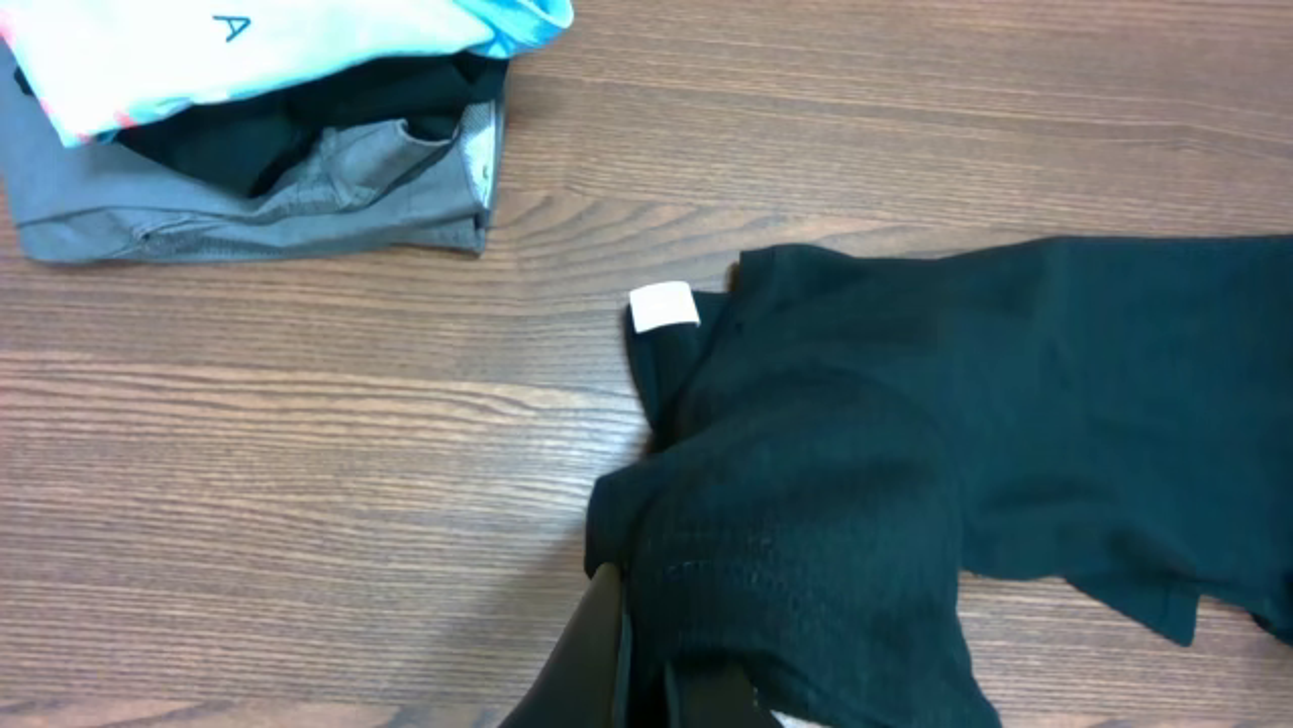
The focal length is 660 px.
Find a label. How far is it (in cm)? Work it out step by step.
Location: (665, 306)
Endpoints: (630, 311), (694, 301)
Size in the image = √((694 − 630)² + (311 − 301)²) = 65 px
Physical size ≈ 3.7 cm
Distance = focal length × physical size / size in the image = 660 × 3.7 / 65 = 37.6 cm
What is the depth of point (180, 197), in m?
0.336
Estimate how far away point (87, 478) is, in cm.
32.8
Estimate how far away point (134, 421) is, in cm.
33.9
